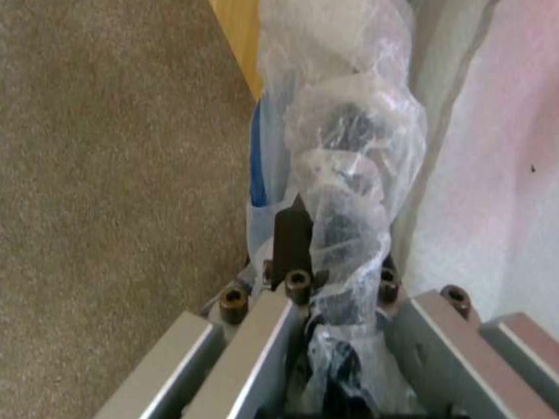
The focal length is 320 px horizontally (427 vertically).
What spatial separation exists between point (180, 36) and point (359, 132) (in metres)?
0.328

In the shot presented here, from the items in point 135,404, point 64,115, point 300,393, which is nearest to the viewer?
point 135,404

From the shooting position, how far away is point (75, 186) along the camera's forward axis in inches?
13.04

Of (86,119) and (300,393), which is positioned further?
(86,119)

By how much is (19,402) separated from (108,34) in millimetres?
286

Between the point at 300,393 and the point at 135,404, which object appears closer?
the point at 135,404

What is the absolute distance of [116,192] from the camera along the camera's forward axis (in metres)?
0.340

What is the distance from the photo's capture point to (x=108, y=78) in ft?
1.148

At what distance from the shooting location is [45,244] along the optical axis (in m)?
0.319

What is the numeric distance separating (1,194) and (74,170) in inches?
2.51

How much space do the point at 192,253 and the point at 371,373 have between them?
28.6cm

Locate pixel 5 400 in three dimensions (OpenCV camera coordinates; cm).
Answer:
(-24.8, 13.0, 29.9)

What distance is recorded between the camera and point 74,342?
317mm

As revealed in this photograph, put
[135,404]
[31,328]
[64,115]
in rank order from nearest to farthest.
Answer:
[135,404], [31,328], [64,115]

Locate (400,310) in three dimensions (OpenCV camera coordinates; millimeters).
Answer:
(36, 23, 96)

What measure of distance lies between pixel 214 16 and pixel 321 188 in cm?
34.0

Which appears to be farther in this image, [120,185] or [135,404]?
[120,185]

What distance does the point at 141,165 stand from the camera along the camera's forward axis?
1.146ft

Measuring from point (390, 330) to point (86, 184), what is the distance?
0.334 meters

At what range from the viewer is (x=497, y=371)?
6.9 centimetres

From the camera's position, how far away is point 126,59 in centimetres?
35.7

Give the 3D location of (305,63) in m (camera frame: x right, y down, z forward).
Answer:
(0.010, -0.043, 0.124)

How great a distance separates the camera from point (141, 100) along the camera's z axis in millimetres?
356
